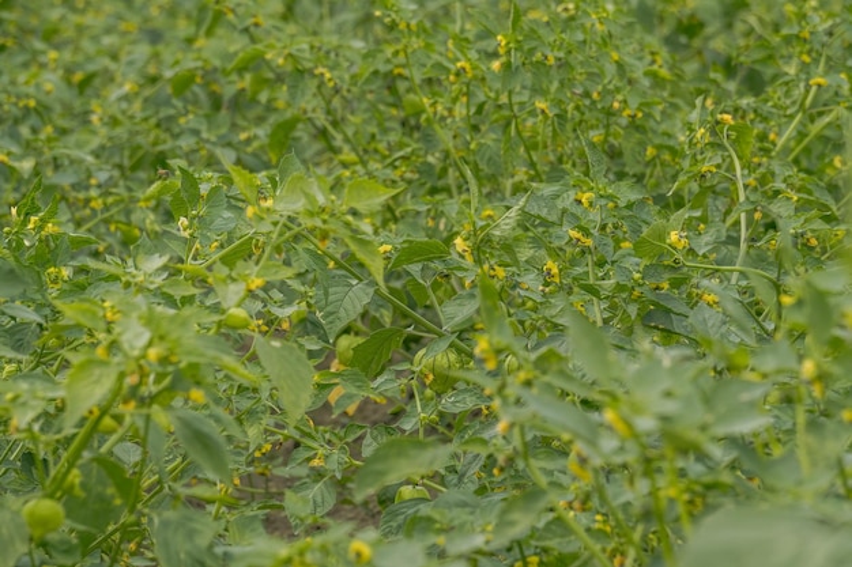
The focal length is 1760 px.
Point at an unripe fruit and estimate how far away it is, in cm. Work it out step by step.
Pixel: (438, 369)
Edges: (414, 365), (462, 367)
Size in pixels = sqrt((462 - 414)^2 + (367 - 365)^2) = 48 px
Actual size: about 3.7 cm
Distance = focal length * actual size / size in pixels = 1760 * 3.7 / 48 = 135.7 cm
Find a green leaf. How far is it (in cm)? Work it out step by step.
Pixel: (399, 464)
Edges: (353, 484), (447, 445)
Size in pixels = sqrt((447 - 353)^2 + (484 - 445)^2) = 102 px
Actual size: about 6.3 cm
Distance = focal length * actual size / size in pixels = 1760 * 6.3 / 102 = 108.7 cm
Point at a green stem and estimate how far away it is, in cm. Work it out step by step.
Pixel: (387, 295)
Edges: (282, 222), (471, 355)
Size in pixels = sqrt((471 - 282)^2 + (355 - 222)^2) = 231 px
Actual size: about 17.7 cm
Distance = focal length * actual size / size in pixels = 1760 * 17.7 / 231 = 134.9 cm
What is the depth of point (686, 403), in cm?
99.2
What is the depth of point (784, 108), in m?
1.667
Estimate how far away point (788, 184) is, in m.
1.492
